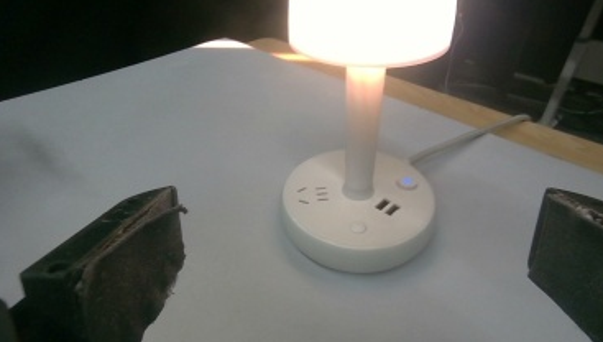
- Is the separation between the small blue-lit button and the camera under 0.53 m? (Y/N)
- Y
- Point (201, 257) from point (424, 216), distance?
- 0.165 m
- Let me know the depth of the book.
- No book in view
